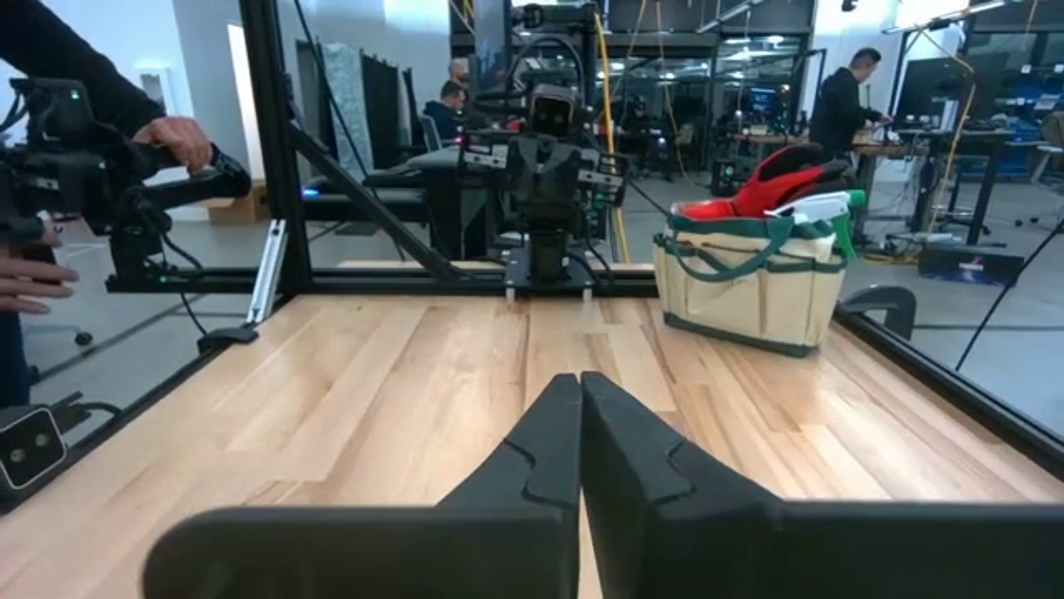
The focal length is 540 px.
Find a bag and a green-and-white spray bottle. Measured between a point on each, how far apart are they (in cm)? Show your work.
Bag: at (752, 272), depth: about 55.9 cm
Green-and-white spray bottle: at (825, 207), depth: about 55.4 cm
Difference in the image plane: about 10.0 cm
Depth difference = 55.9 - 55.4 = 0.5 cm
Straight-line distance = sqrt(difference in the image plane^2 + depth difference^2) = sqrt(10.0^2 + 0.5^2) = 10.0 cm
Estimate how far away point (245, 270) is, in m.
0.813
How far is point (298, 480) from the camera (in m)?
0.381
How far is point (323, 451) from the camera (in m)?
0.413
